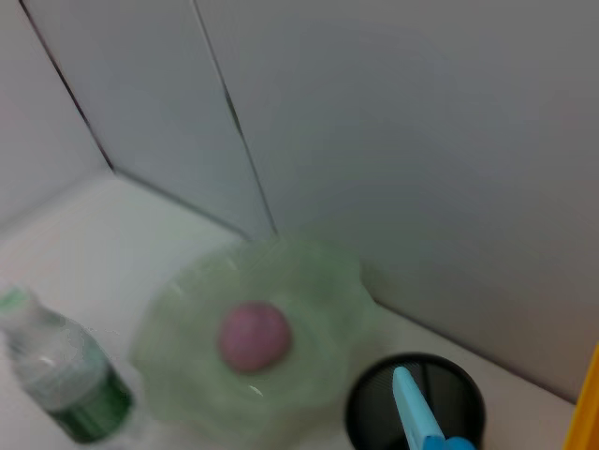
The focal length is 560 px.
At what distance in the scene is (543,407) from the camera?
42.7cm

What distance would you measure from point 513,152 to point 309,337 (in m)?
0.258

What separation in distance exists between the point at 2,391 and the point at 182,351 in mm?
185

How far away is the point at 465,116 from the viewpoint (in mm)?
328

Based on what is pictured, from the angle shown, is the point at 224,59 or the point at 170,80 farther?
the point at 170,80

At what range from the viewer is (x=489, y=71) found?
29.9 cm

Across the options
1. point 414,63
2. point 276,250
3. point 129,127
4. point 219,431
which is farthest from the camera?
point 129,127

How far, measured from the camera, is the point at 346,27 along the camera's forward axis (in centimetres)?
35.0

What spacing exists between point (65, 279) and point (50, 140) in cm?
25.6

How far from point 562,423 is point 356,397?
0.170m

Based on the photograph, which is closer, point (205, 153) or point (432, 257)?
point (432, 257)

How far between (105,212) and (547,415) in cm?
56.0

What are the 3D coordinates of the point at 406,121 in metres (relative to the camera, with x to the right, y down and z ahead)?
(0.064, -0.067, 0.361)

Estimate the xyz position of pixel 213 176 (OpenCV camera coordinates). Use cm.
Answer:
(-10.2, -5.5, 62.5)

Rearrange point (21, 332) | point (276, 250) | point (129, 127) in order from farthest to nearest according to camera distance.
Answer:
point (129, 127), point (276, 250), point (21, 332)

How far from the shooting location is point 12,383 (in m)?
0.543

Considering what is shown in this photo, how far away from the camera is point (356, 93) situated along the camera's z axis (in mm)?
378

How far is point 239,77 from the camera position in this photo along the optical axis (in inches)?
18.29

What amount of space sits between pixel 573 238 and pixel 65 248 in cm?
57.6

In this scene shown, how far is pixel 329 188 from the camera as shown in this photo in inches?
18.46

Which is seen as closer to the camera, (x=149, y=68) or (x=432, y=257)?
(x=432, y=257)

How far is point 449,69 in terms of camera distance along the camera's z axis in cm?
31.6

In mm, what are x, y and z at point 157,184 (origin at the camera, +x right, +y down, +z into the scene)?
(-199, -56, 762)
